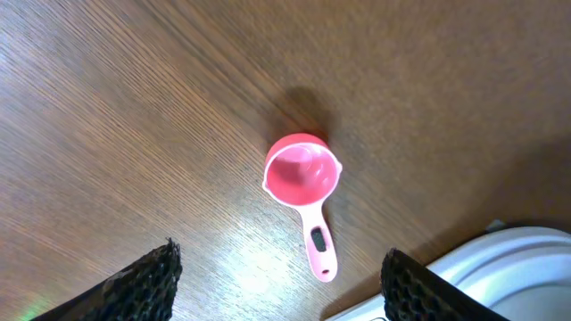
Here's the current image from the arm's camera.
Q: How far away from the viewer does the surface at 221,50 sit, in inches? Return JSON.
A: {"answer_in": 6.5}
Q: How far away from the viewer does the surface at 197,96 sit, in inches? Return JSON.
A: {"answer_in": 6.9}
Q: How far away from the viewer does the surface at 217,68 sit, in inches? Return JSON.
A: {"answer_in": 6.6}
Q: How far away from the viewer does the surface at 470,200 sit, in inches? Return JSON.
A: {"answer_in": 8.9}
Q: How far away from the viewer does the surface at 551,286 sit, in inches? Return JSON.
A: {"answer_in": 8.0}
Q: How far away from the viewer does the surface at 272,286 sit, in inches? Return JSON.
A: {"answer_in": 9.7}
